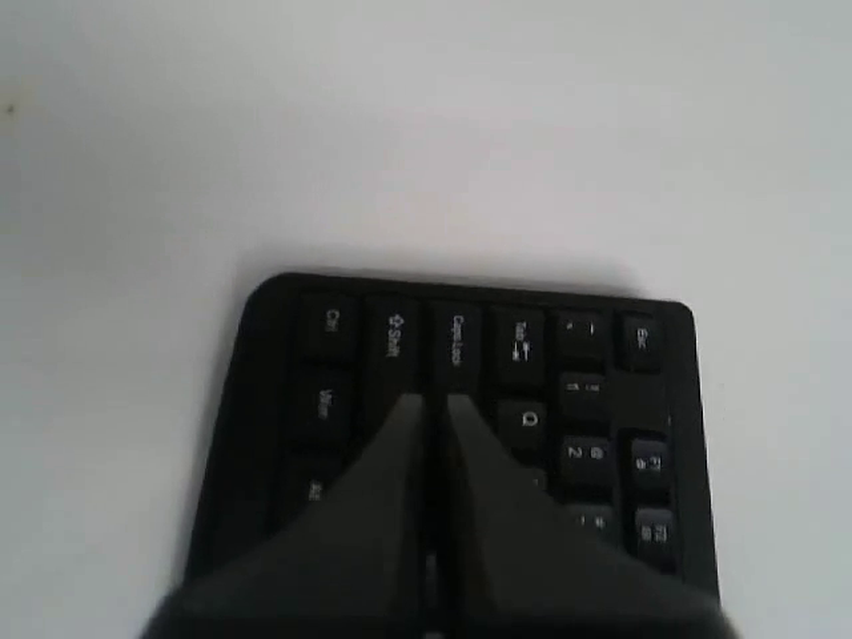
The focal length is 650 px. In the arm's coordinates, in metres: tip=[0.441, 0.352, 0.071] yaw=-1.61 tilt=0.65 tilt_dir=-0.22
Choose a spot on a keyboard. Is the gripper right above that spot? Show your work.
Keyboard: pixel (581, 380)
Spot straight below the gripper: (388, 478)
Error right in the picture: about 0.054 m
Error up in the picture: about 0.028 m
Picture right, in the arm's axes = (cos(yaw), sin(yaw)) = (cos(-1.61), sin(-1.61)) = (-0.039, -0.999)
Picture up, in the arm's axes = (-sin(yaw), cos(yaw)) = (0.999, -0.039)
Move = error right * picture right + error up * picture up = 0.054 * (-0.039, -0.999) + 0.028 * (0.999, -0.039) = (0.026, -0.055) m
Target = tip + move = (0.441, 0.352) + (0.026, -0.055) = (0.467, 0.297) m
Length of the move = sqrt(0.026^2 + (-0.055)^2) = 0.061 m
Lined up (within 0.02 m)? 0.061 >= 0.02, so no
